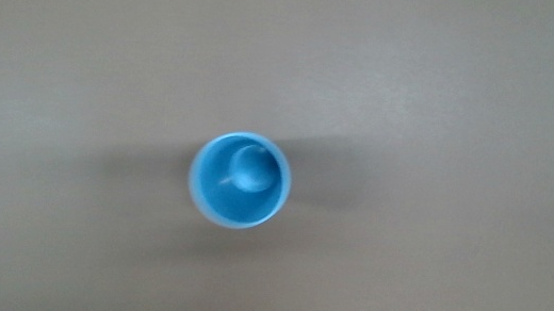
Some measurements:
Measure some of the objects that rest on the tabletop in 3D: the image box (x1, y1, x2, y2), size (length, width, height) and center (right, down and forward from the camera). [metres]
blue plastic cup: [189, 132, 291, 229]; [0.085, 0.083, 0.094]; [-0.034, 0.020, 0.410] m

